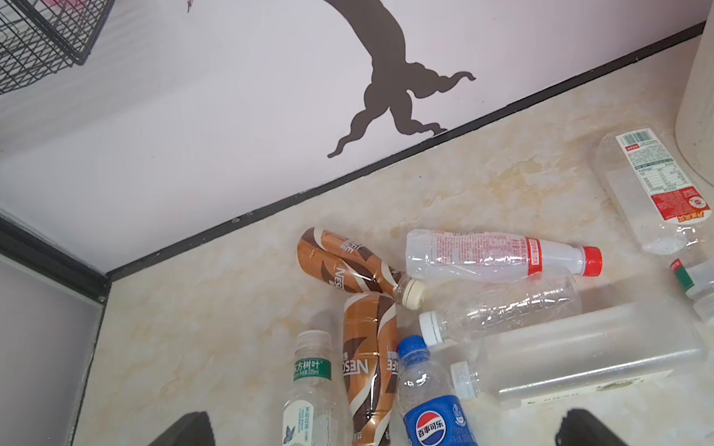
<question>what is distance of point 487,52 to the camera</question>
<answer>53.4 centimetres from the camera.</answer>
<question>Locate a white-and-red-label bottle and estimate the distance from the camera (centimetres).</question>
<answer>659,189, 35.0 centimetres</answer>
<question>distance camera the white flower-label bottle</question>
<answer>Roughly 34.9 centimetres.</answer>
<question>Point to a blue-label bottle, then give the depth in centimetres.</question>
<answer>442,435, 30.6 centimetres</answer>
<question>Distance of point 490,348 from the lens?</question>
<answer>About 34.8 centimetres from the camera.</answer>
